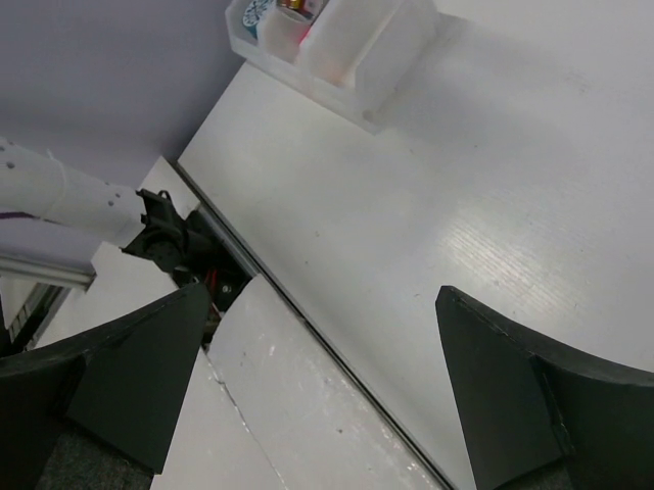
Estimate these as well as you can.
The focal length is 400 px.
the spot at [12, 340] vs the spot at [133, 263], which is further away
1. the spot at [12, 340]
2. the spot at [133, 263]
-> 1. the spot at [12, 340]
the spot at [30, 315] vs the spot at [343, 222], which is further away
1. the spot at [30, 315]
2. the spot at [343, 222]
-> 1. the spot at [30, 315]
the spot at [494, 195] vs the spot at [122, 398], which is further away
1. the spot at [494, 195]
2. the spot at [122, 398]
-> 1. the spot at [494, 195]
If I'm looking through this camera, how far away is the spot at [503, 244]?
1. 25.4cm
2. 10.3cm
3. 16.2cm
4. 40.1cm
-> 4. 40.1cm
